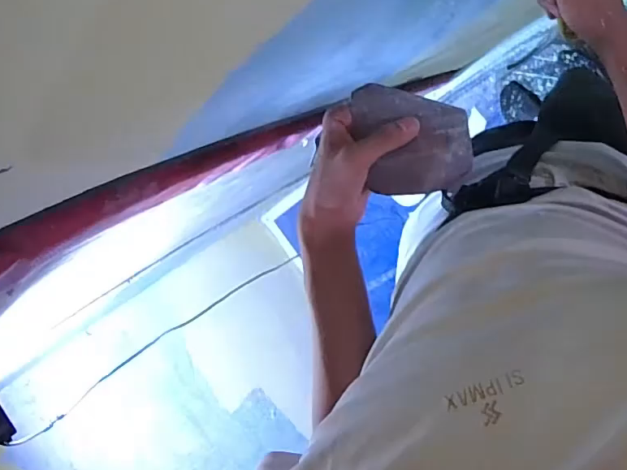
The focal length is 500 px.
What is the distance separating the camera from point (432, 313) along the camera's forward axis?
0.306 metres

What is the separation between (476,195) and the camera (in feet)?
1.400

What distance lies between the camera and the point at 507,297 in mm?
273

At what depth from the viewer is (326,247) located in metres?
0.438

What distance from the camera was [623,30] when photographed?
1.038ft

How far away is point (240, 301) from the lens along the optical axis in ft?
9.477

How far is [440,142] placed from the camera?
398mm

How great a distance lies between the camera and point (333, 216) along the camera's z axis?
423 millimetres
